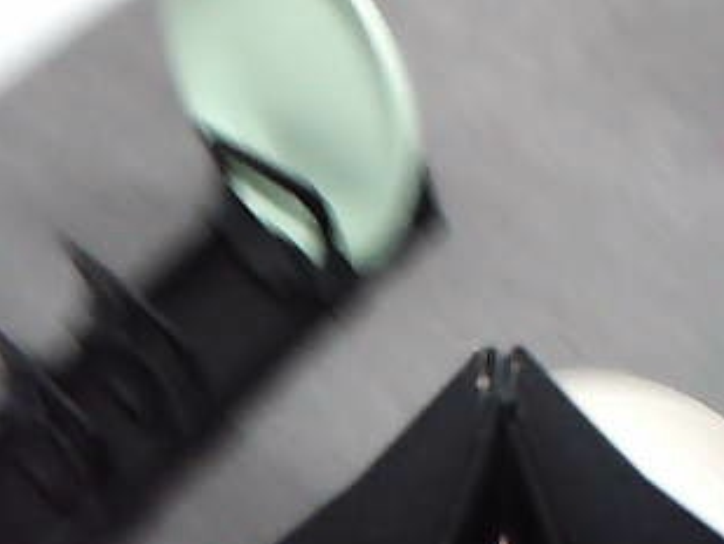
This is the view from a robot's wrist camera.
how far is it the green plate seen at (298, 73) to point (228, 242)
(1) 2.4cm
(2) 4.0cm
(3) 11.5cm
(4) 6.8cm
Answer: (3)
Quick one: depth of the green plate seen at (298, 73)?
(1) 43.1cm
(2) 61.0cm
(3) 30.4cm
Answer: (2)
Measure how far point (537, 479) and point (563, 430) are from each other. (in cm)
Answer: 1.0cm
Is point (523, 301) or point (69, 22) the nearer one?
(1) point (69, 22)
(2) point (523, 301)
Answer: (2)
